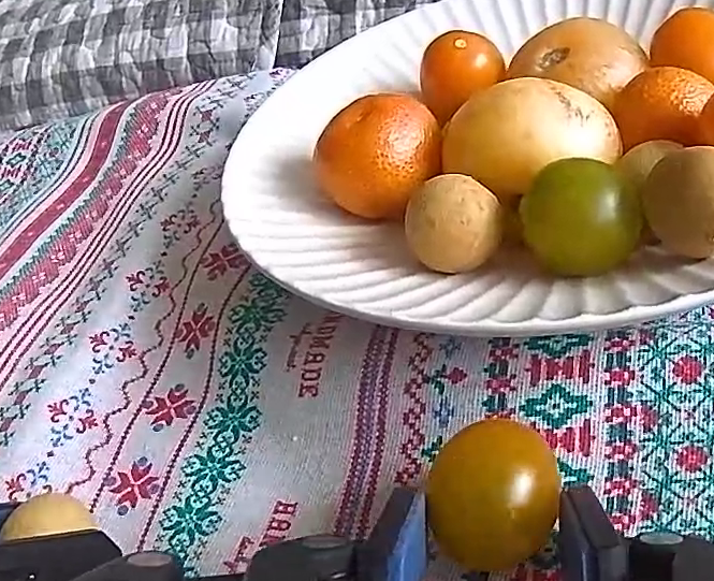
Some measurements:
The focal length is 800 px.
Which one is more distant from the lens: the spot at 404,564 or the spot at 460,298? The spot at 460,298 is farther.
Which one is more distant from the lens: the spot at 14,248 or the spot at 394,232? The spot at 14,248 is farther.
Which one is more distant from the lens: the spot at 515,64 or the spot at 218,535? The spot at 515,64 is farther.
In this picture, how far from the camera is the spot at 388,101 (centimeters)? Close to 22.8 centimetres.
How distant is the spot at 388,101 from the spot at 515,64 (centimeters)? Around 5.6 centimetres.
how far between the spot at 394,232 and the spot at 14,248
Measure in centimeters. Around 19.4 centimetres, point to point.
